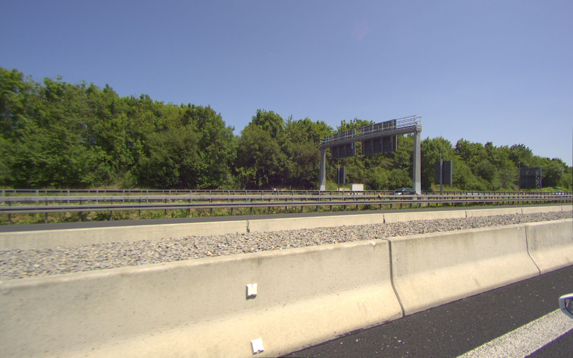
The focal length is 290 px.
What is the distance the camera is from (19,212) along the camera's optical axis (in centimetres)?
1524

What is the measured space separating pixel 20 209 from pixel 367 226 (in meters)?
15.8

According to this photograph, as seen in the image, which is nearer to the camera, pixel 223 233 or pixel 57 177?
pixel 223 233

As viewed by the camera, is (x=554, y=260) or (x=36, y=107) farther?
(x=36, y=107)

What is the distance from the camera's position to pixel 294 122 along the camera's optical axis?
52.5m

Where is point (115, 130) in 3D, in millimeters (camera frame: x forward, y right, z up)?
(34574, -20318, 5687)

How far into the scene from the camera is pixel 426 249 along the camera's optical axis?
12.7ft

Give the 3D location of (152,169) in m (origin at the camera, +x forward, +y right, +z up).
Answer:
(35.16, -16.32, 1.35)

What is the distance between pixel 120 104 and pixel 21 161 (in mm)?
11932

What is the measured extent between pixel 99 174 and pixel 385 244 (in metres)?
37.1

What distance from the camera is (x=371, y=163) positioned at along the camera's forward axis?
59.3 m

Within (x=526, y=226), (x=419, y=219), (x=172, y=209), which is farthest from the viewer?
(x=172, y=209)

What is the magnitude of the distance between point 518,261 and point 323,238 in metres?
3.43

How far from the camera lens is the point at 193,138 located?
3729 centimetres

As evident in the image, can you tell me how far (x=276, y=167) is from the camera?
43.0 m

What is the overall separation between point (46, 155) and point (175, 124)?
1646 centimetres

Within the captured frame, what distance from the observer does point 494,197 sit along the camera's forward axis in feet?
114

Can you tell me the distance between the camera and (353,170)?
51983 mm

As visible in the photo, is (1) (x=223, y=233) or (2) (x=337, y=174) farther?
(2) (x=337, y=174)

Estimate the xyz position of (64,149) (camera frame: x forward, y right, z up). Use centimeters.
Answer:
(3081, -2355, 323)

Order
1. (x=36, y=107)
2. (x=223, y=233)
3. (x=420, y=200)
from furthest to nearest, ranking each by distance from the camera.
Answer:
1. (x=36, y=107)
2. (x=420, y=200)
3. (x=223, y=233)

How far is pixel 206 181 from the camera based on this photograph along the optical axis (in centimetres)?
3867

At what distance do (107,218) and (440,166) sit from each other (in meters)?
31.2
